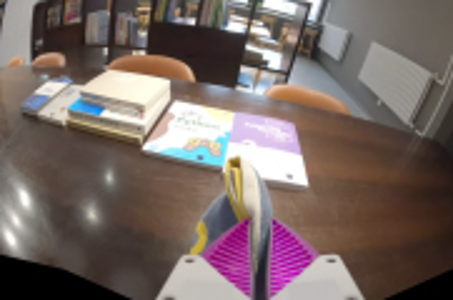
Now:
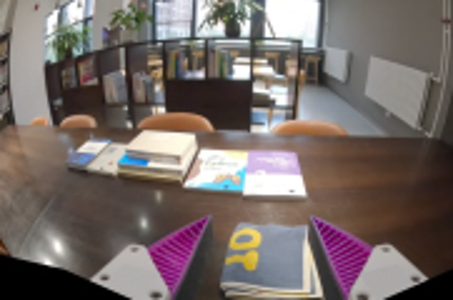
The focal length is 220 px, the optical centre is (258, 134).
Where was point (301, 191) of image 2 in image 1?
[301, 178]
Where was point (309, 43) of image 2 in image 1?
[309, 16]
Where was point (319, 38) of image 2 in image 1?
[320, 13]
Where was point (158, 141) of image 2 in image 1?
[121, 83]
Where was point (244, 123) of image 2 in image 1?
[230, 80]
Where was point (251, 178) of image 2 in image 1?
[235, 150]
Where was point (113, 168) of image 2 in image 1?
[63, 116]
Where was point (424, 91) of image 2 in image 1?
[424, 89]
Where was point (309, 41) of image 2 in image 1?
[309, 13]
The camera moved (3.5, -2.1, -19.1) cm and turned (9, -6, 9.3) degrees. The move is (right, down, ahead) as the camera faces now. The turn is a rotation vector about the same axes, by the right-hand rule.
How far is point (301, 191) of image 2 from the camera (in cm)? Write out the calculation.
Match in image 1: (301, 178)
Lens distortion: small
With the camera's turn undone = (301, 178) rotated by (-9, 6, -9.3) degrees = (338, 207)
Shift in x = 338 - 301 = 37 px
Pixels from centre = 338 - 258 = 80 px
Depth = (focal length * move right - pixels from centre * move ahead) / shift = (220 * 3.5 - 80 * (-19.1)) / 37 = (770 - (-1528)) / 37 = 2298 / 37 = 62.1 cm
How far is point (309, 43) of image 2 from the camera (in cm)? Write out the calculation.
Match in image 1: (309, 16)
Lens distortion: too large to triangulate
Depth by eye: about 562.9 cm
